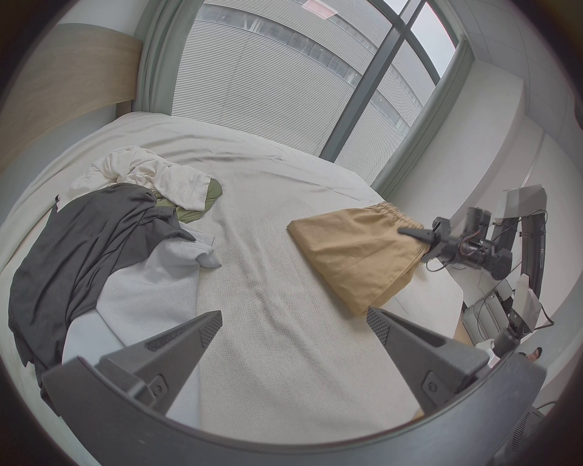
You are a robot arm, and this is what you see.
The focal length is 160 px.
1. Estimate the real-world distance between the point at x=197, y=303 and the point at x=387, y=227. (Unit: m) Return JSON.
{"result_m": 0.379}
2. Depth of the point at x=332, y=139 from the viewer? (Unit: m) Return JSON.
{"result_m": 1.300}
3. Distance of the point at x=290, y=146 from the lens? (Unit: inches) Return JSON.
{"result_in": 49.2}
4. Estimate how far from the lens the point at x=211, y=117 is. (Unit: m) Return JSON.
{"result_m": 0.883}
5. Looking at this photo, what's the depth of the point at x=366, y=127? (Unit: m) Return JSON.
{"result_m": 1.214}
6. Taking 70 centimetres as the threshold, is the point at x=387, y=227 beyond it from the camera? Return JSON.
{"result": false}
